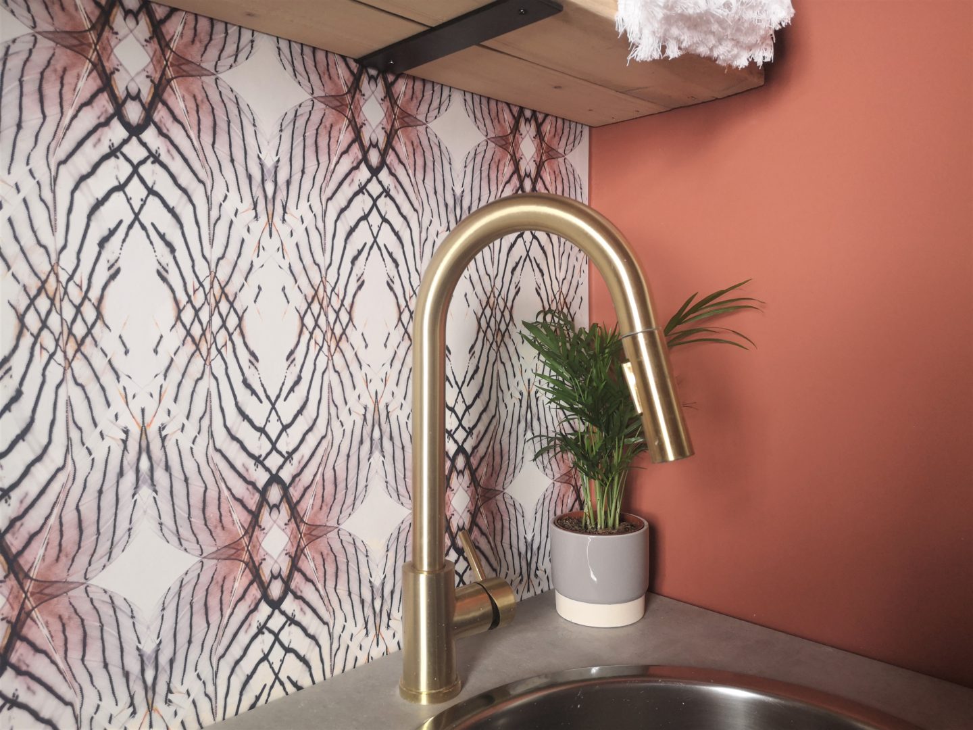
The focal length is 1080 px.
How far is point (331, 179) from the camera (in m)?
1.001
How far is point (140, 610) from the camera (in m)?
0.895
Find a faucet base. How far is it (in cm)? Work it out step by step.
Location: (428, 635)
Edge pixels: (428, 570), (428, 703)
Span in the image = 703 - 570 = 133 px
Real span: about 11.7 cm
Distance from the camera = focal length * real span / span in the image = 1080 * 11.7 / 133 = 95.0 cm
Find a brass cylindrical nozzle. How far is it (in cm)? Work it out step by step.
Location: (656, 395)
Edge pixels: (638, 332), (674, 460)
Span in the image = sqrt((674 - 638)^2 + (460 - 332)^2) = 133 px
Real span: about 10.2 cm
Distance from the camera = focal length * real span / span in the image = 1080 * 10.2 / 133 = 82.8 cm
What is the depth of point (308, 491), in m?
0.993
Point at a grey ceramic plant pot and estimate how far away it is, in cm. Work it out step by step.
Location: (601, 574)
Edge pixels: (559, 515), (634, 622)
Span in the image = sqrt((634 - 559)^2 + (622 - 515)^2) = 131 px
Real span: about 13.4 cm
Distance from the camera = focal length * real span / span in the image = 1080 * 13.4 / 131 = 110.5 cm
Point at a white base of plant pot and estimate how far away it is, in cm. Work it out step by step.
Location: (599, 612)
Edge pixels: (557, 610), (644, 614)
Span in the image = sqrt((644 - 557)^2 + (614 - 610)^2) = 87 px
Real span: about 9.0 cm
Distance from the camera = focal length * real span / span in the image = 1080 * 9.0 / 87 = 111.7 cm
